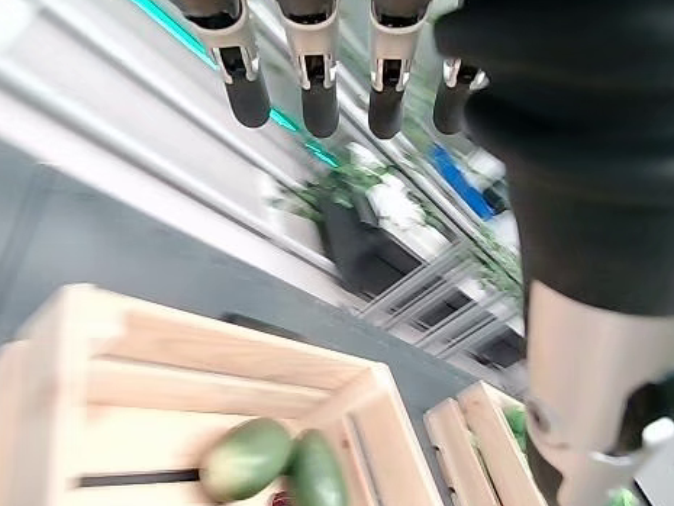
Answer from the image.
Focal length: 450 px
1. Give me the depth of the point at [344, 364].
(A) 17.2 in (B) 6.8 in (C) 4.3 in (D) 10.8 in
(A)
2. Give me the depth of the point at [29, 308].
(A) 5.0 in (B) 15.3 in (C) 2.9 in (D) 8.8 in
(B)
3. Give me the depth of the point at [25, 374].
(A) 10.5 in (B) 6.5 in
(A)
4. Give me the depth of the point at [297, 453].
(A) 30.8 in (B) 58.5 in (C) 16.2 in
(C)
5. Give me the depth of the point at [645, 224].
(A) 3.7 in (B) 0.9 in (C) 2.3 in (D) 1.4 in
(C)
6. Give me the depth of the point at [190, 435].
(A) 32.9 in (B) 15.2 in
(B)
